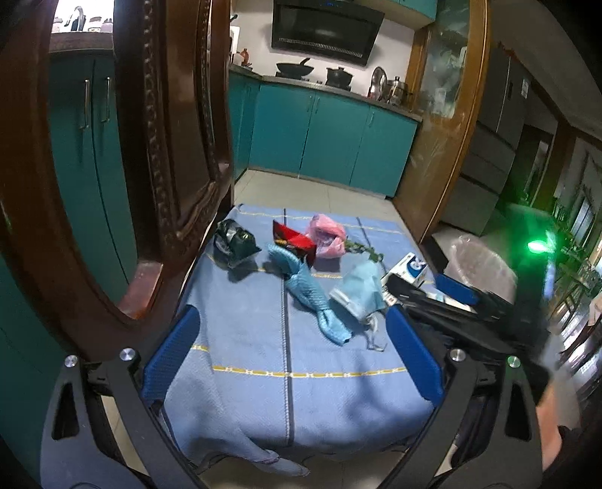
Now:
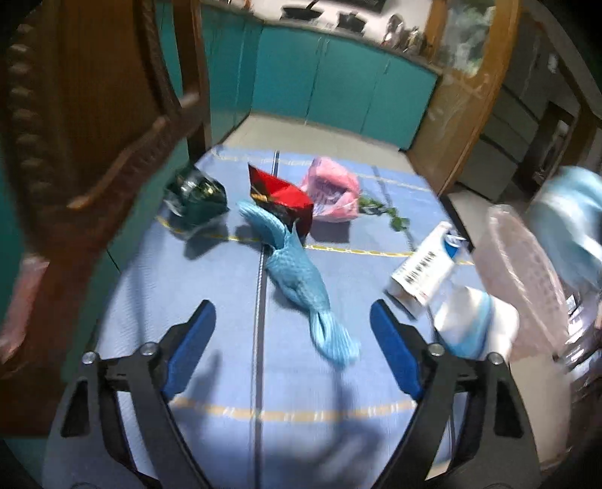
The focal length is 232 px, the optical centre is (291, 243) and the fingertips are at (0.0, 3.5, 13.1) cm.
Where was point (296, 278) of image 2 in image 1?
[308, 288]
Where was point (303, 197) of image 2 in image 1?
[308, 241]
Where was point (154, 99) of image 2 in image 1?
[208, 170]
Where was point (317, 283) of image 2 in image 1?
[321, 293]
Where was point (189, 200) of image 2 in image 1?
[233, 242]
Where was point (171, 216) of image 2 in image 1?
[216, 254]
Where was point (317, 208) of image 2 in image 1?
[318, 249]
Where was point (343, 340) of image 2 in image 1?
[340, 327]
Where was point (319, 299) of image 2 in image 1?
[323, 302]
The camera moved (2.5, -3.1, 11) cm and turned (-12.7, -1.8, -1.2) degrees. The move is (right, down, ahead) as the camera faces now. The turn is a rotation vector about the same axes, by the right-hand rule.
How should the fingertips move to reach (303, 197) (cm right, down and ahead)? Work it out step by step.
Same point in image 1: (308, 241)
Lens distortion: too large to triangulate
Depth: about 20.7 cm
Right of the camera = (x - centre x) * depth / focal length = (303 - 291) * 20.7 / 232 = 1.1 cm
Down from the camera = (y - centre y) * depth / focal length = (197 - 243) * 20.7 / 232 = -4.1 cm
From the fingertips = (right, down, depth) - fingertips = (1.1, -4.1, 20.7) - (0.0, 3.5, 13.1) = (1.1, -7.6, 7.6) cm
Between the fingers? no
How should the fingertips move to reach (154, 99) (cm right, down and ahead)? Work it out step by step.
Same point in image 1: (208, 170)
Lens distortion: too large to triangulate
Depth: about 15.9 cm
Right of the camera: about -13.0 cm
Down from the camera: about -13.6 cm
From the fingertips = (right, down, depth) - fingertips = (-13.0, -13.6, 15.9) - (0.0, 3.5, 13.1) = (-13.0, -17.1, 2.8) cm
Between the fingers? no
